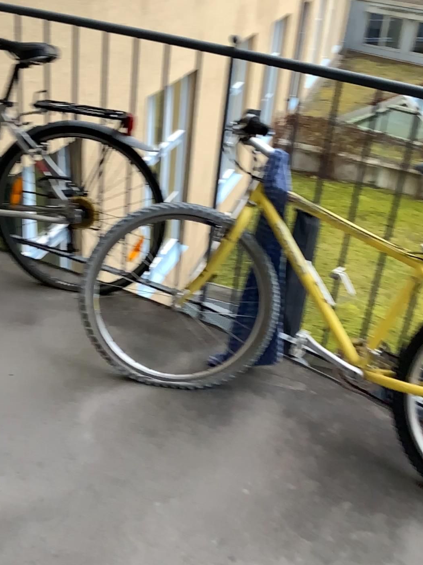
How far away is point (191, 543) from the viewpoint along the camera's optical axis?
164 centimetres

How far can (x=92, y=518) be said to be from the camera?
167 centimetres

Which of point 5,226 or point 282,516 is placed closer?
point 282,516

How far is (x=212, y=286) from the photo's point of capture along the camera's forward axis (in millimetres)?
2076

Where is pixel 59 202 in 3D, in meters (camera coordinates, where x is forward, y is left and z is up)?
(2.44, 0.58, 0.31)

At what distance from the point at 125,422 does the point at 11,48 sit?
1338 mm

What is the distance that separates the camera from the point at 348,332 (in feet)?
6.29

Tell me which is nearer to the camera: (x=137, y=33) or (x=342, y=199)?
(x=342, y=199)

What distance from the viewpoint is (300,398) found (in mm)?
2134

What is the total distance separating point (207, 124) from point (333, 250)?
2.24 ft

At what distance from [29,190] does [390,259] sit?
4.62 feet

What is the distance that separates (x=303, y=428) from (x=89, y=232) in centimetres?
108

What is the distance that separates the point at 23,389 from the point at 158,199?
752mm

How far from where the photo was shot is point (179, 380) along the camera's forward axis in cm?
212

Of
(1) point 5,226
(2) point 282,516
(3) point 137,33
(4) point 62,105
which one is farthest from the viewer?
(1) point 5,226

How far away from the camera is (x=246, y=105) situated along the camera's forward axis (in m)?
2.06

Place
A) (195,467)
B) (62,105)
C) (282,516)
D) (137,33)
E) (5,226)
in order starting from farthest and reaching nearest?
(5,226), (62,105), (137,33), (195,467), (282,516)

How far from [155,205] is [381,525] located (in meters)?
1.12

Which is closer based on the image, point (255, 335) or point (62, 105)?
point (255, 335)

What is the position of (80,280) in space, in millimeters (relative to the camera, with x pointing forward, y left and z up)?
(2116, 432, 6)

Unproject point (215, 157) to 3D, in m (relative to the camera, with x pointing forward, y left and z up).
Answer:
(2.19, -0.02, 0.43)

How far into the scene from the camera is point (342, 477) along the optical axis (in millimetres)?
1858

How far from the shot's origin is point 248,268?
2.07 metres
